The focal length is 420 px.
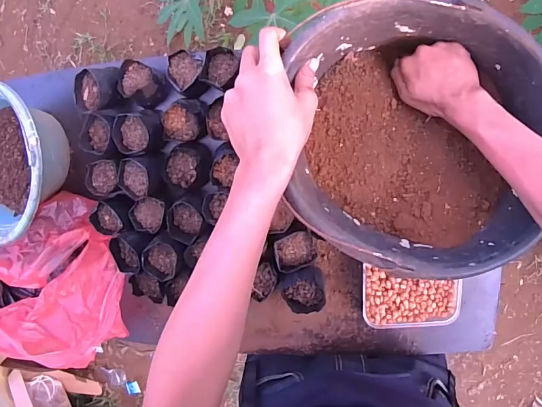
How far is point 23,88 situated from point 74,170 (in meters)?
0.245

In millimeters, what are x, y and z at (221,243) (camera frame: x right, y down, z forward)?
(-42, 34, 348)

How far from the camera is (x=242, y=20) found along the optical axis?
0.841 meters

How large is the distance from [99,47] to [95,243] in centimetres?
104.2

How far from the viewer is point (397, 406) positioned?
19.10 inches

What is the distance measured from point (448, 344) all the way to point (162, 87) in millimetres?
625

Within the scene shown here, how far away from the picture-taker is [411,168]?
0.483m

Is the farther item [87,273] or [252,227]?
[87,273]

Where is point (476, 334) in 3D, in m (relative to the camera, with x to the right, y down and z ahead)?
(0.338, 0.225, 0.617)

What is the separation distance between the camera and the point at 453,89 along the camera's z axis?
430 mm

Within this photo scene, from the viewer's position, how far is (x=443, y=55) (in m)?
0.433

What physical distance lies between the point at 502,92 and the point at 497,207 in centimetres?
14.8

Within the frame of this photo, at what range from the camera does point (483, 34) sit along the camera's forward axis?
0.379 m

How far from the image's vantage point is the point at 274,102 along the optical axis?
0.363 m

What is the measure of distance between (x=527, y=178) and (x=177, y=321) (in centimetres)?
34.1

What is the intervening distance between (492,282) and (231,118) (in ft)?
1.606

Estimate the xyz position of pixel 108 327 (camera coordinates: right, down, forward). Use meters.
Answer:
(-0.273, 0.204, 0.637)

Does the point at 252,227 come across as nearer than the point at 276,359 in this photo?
Yes

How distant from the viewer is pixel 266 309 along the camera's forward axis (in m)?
0.674

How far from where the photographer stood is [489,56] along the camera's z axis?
41.9 cm
